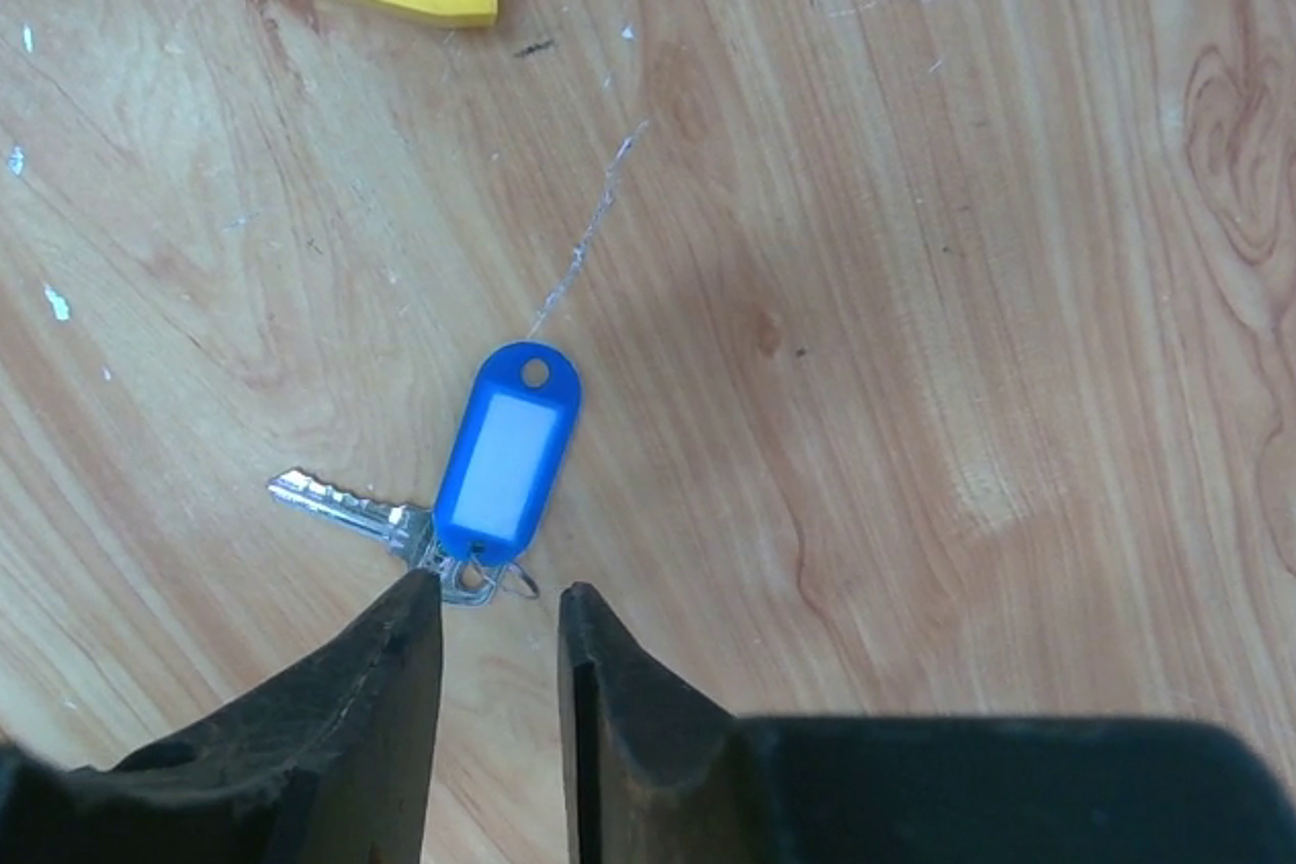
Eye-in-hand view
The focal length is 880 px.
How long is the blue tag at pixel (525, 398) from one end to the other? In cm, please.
It's 4.7 cm long.

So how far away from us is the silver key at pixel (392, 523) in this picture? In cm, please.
18.9 cm.

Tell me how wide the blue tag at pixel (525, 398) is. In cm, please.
2.1 cm, roughly.

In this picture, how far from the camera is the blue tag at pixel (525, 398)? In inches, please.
It's about 7.0 in away.

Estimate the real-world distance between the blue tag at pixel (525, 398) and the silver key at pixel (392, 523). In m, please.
0.040 m

